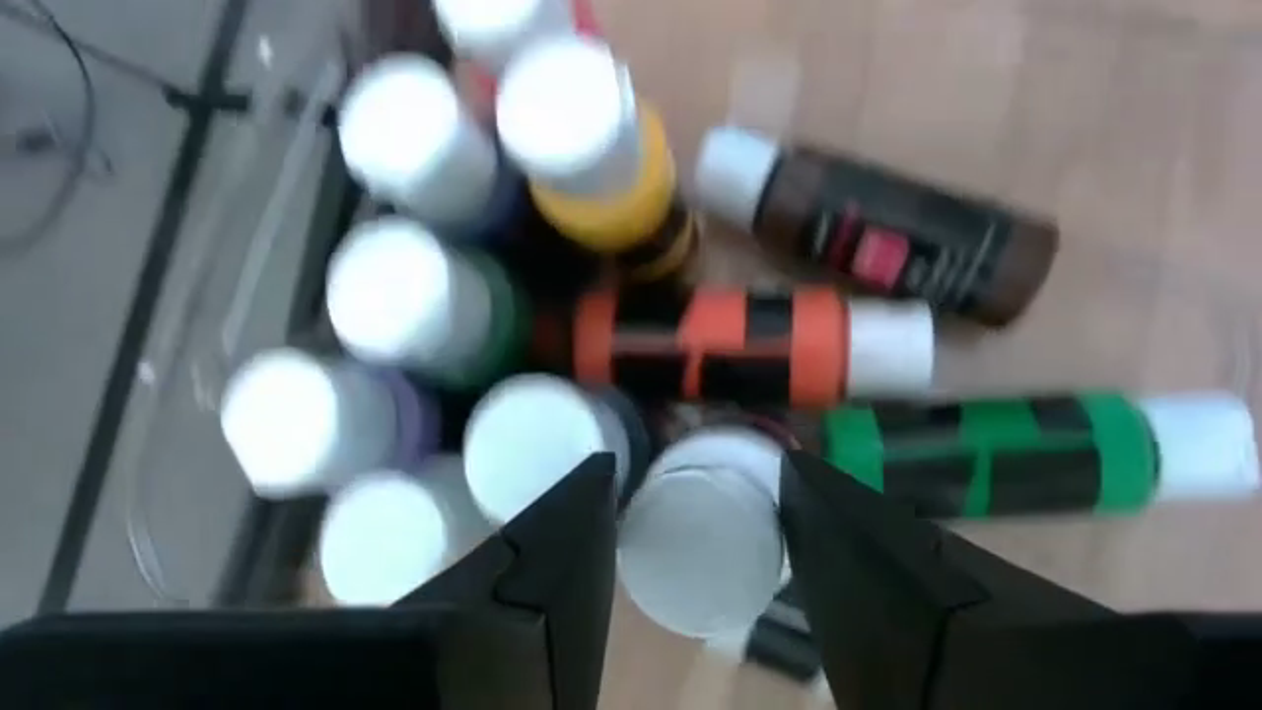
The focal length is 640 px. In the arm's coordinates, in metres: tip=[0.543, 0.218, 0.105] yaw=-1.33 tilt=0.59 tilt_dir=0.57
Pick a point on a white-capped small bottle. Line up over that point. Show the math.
White-capped small bottle: at (695, 537)
Spot straight below the gripper: (695, 472)
Offset right in the image: about 0.001 m
Offset up in the image: about -0.011 m
Image right, in the arm's axes = (cos(yaw), sin(yaw)) = (cos(-1.33), sin(-1.33)) = (0.238, -0.971)
Image up, in the arm's axes = (-sin(yaw), cos(yaw)) = (0.971, 0.238)
Move = offset right * image right + offset up * image up = 0.001 * (0.238, -0.971) + (-0.011) * (0.971, 0.238) = (-0.010, -0.004) m
New position = tip + move = (0.543, 0.218) + (-0.010, -0.004) = (0.533, 0.214) m
Distance to move = sqrt((-0.010)^2 + (-0.004)^2) = 0.011 m
Lined up already (within 0.02 m)? 0.011 < 0.02, so yes
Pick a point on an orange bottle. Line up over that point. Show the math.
Orange bottle: at (740, 340)
Spot straight below the gripper: (695, 472)
Offset right in the image: about 0.007 m
Offset up in the image: about 0.032 m
Image right, in the arm's axes = (cos(yaw), sin(yaw)) = (cos(-1.33), sin(-1.33)) = (0.238, -0.971)
Image up, in the arm's axes = (-sin(yaw), cos(yaw)) = (0.971, 0.238)
Move = offset right * image right + offset up * image up = 0.007 * (0.238, -0.971) + 0.032 * (0.971, 0.238) = (0.033, 0.001) m
New position = tip + move = (0.543, 0.218) + (0.033, 0.001) = (0.576, 0.219) m
Distance to move = sqrt(0.033^2 + 0.001^2) = 0.033 m
Lined up already (within 0.02 m)? 0.033 >= 0.02, so no
